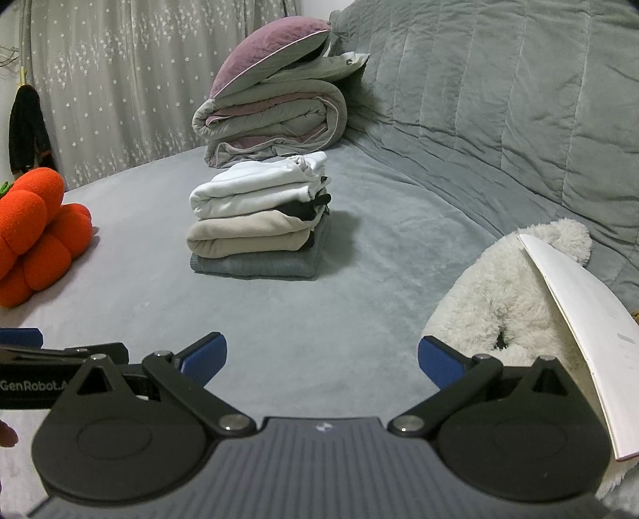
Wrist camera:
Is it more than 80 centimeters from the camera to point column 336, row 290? nope
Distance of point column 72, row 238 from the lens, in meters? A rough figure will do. It's 0.48 meters away.
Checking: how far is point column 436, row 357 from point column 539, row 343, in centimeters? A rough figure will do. Looks like 17 centimeters.
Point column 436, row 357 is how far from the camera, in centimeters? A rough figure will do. Close to 12 centimeters.
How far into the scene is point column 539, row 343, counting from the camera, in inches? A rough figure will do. The camera is 8 inches from point column 539, row 343.
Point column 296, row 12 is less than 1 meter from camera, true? nope
